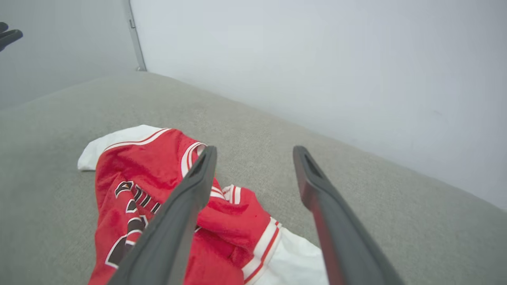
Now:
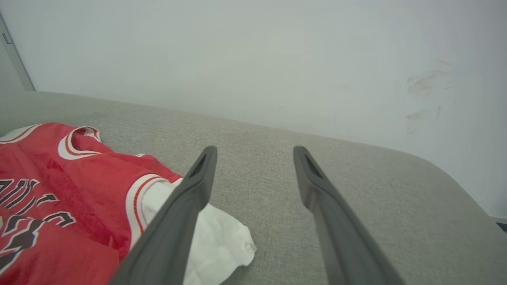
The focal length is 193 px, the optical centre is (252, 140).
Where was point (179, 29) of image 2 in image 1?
[271, 34]
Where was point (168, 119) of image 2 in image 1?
[251, 120]
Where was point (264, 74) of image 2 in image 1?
[345, 86]
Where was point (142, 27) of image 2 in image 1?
[239, 30]
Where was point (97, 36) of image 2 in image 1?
[201, 33]
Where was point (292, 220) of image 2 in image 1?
hidden
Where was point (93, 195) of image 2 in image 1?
hidden
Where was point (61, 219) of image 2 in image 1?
hidden
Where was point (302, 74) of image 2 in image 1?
[387, 92]
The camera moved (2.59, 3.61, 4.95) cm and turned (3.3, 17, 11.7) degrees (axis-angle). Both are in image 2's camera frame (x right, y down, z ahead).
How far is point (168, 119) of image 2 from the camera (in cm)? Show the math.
In image 1: (251, 120)
Lens distortion: small
With the camera's turn undone = (251, 120) rotated by (-3.3, -17, -11.7) degrees = (189, 137)
Shift in x = 189 - 168 = 21 px
Pixels from centre = 189 - 252 = -63 px
Depth = (focal length × move right - pixels from centre × move ahead) / shift = (193 × 2.59 - (-63) × 4.95) / 21 = (499.87 - (-311.85)) / 21 = 811.72 / 21 = 38.7 cm
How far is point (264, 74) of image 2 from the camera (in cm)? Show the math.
In image 1: (345, 86)
Lens distortion: small
With the camera's turn undone = (345, 86) rotated by (-3.3, -17, -11.7) degrees = (271, 91)
Shift in y = 91 - 74 = 17 px
Pixels from centre = 91 - 140 = -49 px
Depth = (focal length × move down - pixels from centre × move ahead) / shift = (193 × 3.61 - (-49) × 4.95) / 17 = (696.73 - (-242.55)) / 17 = 939.28 / 17 = 55.3 cm
